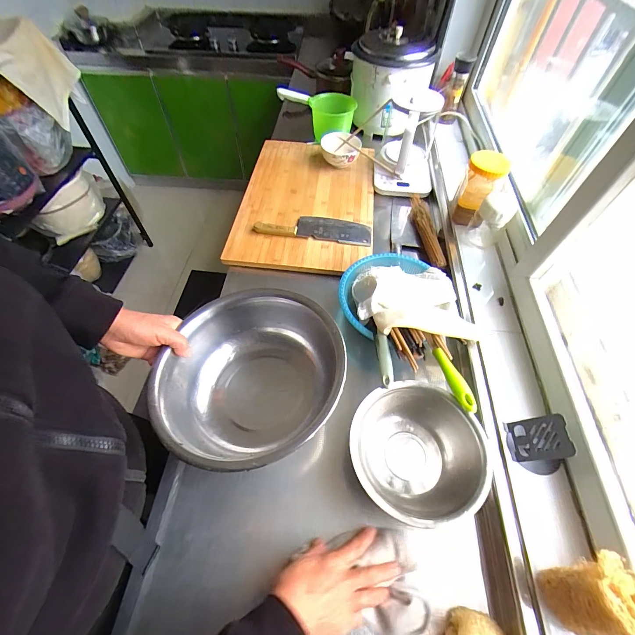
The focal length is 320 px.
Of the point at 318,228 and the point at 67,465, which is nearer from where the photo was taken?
the point at 67,465

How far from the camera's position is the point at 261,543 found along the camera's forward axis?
487 mm

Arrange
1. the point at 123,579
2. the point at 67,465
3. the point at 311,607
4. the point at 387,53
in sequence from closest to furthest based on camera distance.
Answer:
1. the point at 67,465
2. the point at 311,607
3. the point at 123,579
4. the point at 387,53

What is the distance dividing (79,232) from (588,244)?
5.987 feet

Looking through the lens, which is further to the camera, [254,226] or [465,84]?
[465,84]

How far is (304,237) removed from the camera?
0.818 m

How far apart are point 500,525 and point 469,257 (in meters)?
0.572

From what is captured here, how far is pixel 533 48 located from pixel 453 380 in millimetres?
1160

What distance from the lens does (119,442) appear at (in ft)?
0.974

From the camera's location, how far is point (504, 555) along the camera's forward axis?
1.567 feet

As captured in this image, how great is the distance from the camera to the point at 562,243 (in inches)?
21.75

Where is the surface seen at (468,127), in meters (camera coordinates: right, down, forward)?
(0.495, -0.623, 1.038)

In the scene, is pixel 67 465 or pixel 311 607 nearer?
pixel 67 465

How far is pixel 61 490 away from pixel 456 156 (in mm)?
1311

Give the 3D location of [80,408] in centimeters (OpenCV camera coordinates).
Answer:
(-20.8, 8.0, 27.8)

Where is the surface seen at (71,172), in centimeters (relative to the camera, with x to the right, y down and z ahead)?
(-105.5, -62.2, 136.0)

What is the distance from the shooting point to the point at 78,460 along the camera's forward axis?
10.73 inches

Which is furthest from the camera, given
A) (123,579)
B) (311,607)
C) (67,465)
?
(123,579)

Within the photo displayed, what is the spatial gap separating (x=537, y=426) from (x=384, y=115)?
99.2 cm

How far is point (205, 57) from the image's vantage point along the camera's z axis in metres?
1.744

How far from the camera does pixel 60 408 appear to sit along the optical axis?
0.268 m

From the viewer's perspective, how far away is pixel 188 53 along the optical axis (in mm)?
1848

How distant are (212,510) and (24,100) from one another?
5.016 feet
